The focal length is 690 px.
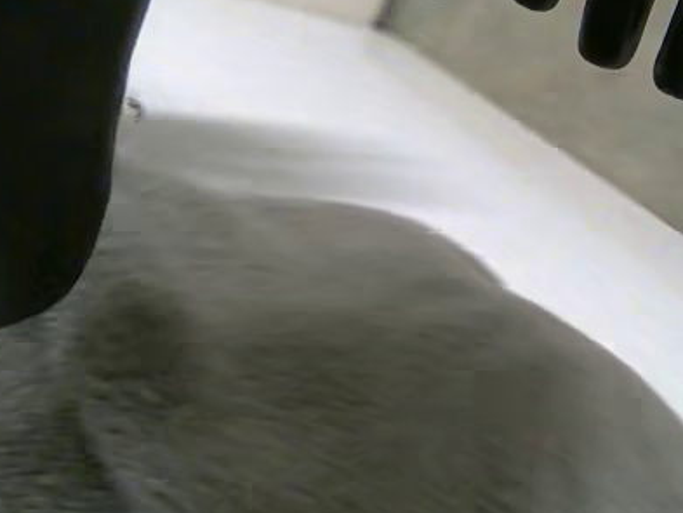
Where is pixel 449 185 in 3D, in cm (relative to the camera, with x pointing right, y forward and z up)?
(8.5, 53.1, 5.6)

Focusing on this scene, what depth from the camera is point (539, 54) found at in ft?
2.537

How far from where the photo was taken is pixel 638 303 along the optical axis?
0.472 meters

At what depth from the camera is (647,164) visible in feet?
2.241

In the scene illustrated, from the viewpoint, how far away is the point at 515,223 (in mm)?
517

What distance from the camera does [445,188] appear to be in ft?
1.722

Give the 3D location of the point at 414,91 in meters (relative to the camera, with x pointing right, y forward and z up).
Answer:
(0.080, 0.731, 0.179)

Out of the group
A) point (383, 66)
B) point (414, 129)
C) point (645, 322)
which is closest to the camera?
point (645, 322)

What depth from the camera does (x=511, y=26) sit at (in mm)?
801

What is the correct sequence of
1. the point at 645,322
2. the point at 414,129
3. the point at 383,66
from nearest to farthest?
the point at 645,322, the point at 414,129, the point at 383,66

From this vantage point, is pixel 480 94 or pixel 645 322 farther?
pixel 480 94

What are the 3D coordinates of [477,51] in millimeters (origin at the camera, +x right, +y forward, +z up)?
(171, 843, 259)

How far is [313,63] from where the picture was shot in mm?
660

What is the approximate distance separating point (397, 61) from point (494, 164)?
0.849 ft

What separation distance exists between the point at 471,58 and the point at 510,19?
0.231 ft

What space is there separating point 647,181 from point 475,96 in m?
0.241

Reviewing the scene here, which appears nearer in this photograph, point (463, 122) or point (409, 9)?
point (463, 122)

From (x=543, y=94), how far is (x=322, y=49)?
26.1cm

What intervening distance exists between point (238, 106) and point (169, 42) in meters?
0.097

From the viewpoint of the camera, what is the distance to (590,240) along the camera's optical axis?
543mm

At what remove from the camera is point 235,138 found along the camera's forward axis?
18.45 inches

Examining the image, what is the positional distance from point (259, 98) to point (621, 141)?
39.9 centimetres
